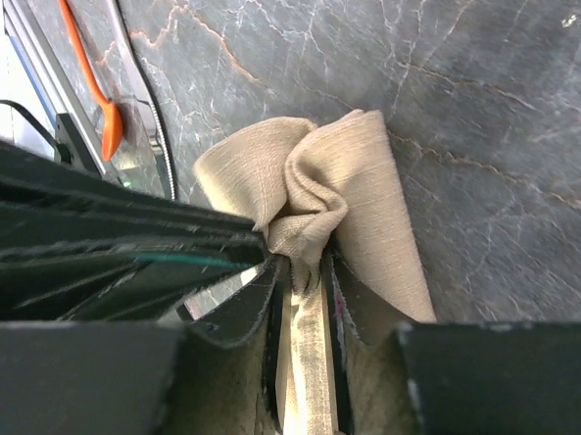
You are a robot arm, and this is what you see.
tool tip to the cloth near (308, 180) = 0.037 meters.
